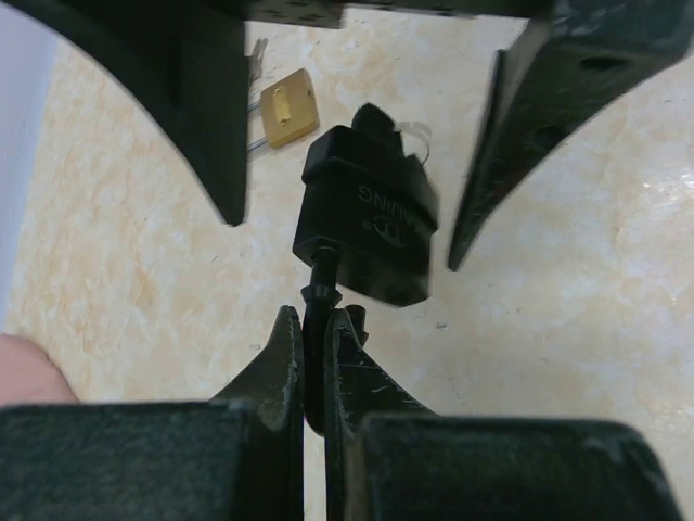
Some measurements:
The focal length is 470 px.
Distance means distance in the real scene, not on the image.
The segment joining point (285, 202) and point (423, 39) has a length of 16.1 cm.
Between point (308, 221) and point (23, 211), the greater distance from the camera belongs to point (23, 211).
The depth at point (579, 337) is 26.2 cm.
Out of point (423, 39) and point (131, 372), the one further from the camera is point (131, 372).
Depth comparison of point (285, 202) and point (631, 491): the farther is point (285, 202).
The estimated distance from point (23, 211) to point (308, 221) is 59.6 cm.
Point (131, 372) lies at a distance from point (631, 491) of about 44.9 cm.
